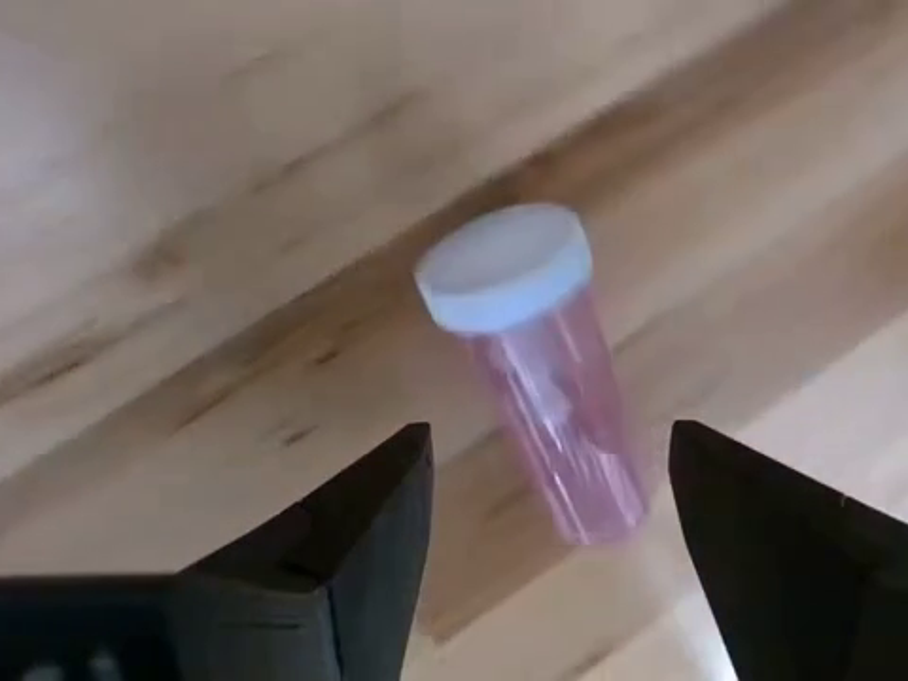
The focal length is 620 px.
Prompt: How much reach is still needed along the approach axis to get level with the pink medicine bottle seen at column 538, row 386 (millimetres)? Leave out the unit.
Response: 10

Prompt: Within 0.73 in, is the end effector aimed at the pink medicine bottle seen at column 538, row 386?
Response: Yes.

